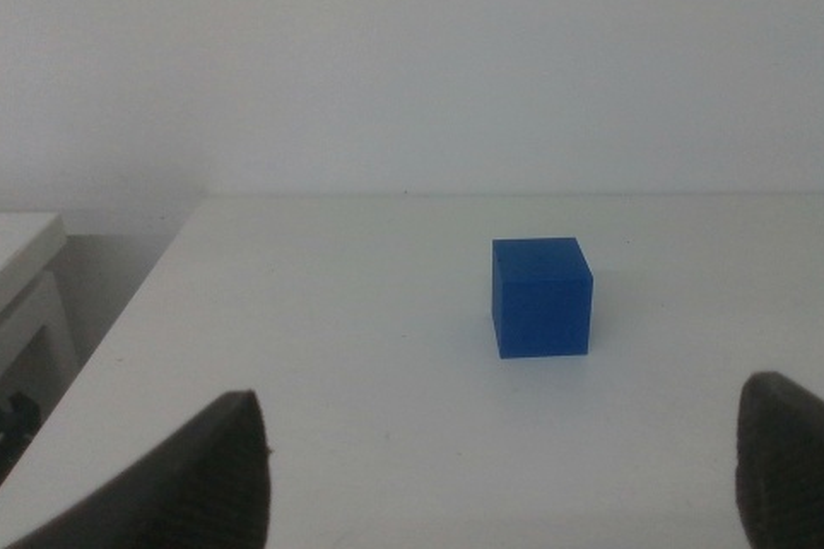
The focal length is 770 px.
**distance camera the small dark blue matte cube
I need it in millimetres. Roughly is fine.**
416 mm.

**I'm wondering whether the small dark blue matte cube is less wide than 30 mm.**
No.

